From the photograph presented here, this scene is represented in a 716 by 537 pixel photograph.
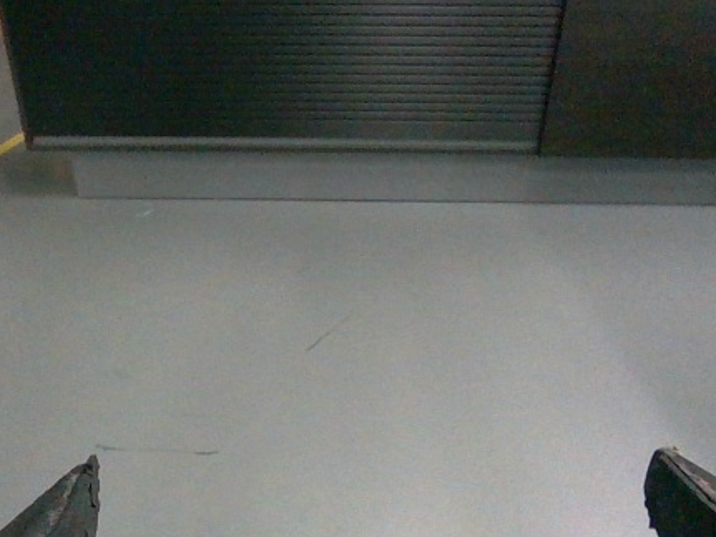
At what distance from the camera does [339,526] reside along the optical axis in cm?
81.7

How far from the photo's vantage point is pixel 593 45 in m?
1.56

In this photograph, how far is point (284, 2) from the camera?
59.43 inches

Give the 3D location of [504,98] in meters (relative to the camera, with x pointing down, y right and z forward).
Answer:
(-0.385, 0.331, 1.618)

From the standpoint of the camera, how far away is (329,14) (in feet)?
5.00

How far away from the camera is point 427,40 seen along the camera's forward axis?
5.112 ft

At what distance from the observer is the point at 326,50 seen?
1.56 meters

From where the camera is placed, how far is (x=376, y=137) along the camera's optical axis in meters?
1.64

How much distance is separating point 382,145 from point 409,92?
0.441ft

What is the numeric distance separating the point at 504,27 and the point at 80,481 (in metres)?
1.60

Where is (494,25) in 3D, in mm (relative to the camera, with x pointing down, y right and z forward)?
(-526, 293, 1550)

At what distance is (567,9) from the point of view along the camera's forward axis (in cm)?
153.1

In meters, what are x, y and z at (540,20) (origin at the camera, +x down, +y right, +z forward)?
(-0.532, 0.391, 1.546)

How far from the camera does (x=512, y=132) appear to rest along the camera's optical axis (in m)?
1.65
